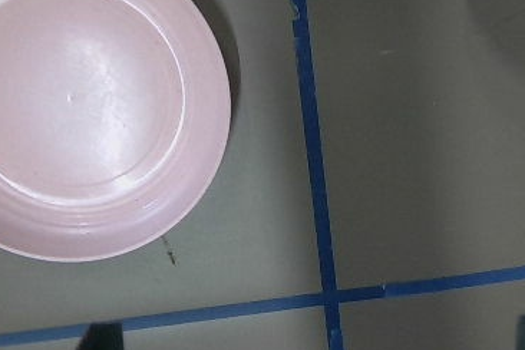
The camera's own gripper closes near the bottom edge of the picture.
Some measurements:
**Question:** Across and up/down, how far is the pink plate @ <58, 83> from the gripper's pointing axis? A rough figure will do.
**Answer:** Left 14 centimetres, up 4 centimetres.

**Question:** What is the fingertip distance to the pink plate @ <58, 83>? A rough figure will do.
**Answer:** 30 centimetres.

